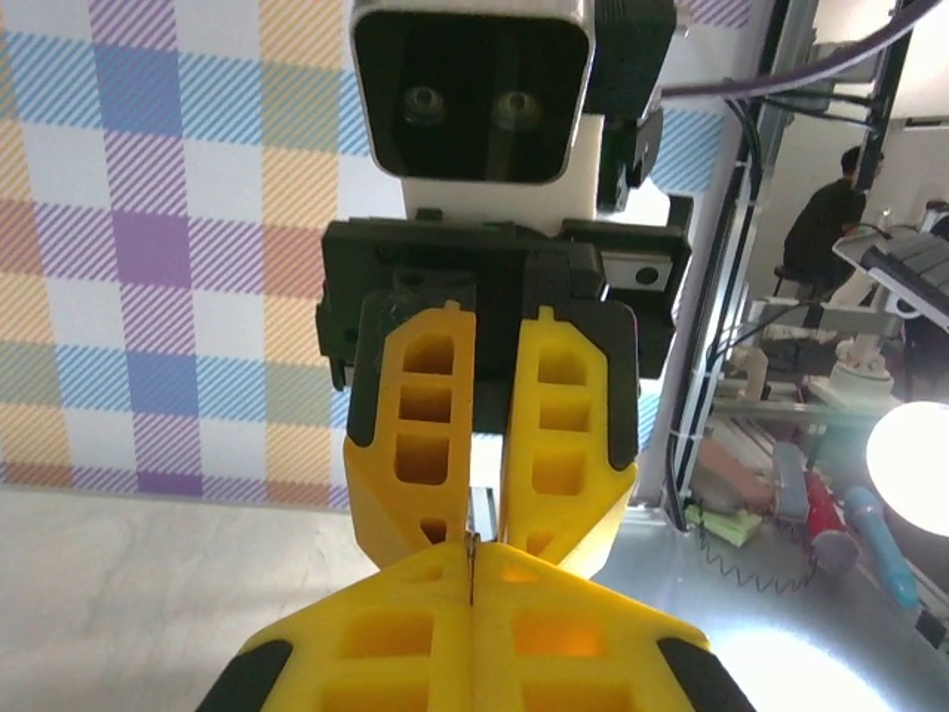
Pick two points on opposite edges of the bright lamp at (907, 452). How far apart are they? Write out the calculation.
Physical size ~ 11.6 cm
Edges: (907, 404), (907, 519)
Size in pixels = 519 - 404 = 115 px
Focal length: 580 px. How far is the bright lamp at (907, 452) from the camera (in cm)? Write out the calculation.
Depth = focal length * physical size / size in pixels = 580 * 11.6 / 115 = 58.5 cm
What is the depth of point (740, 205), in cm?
66.9
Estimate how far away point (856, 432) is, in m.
1.171
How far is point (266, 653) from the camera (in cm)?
6.2
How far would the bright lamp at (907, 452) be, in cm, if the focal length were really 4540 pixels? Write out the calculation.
Depth = focal length * physical size / size in pixels = 4540 * 11.6 / 115 = 457.9 cm
